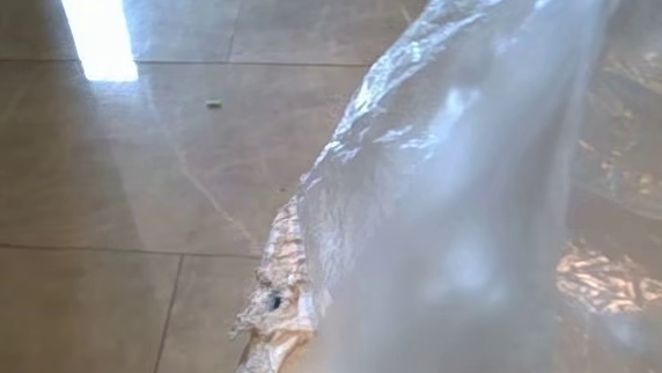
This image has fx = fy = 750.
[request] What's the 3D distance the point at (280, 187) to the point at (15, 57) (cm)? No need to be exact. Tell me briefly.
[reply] The distance from the point at (280, 187) to the point at (15, 57) is 58 cm.
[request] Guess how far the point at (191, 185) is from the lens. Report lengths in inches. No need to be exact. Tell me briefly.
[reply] The depth of the point at (191, 185) is 42 in.
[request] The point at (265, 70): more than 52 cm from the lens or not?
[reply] yes
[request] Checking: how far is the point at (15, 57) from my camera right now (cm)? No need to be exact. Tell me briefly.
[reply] The depth of the point at (15, 57) is 129 cm.
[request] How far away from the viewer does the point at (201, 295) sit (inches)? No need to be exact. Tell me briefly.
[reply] Relative to the camera, the point at (201, 295) sits at a depth of 37 in.
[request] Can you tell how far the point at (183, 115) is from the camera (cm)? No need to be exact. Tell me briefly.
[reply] Seen from the camera, the point at (183, 115) lies at a depth of 118 cm.
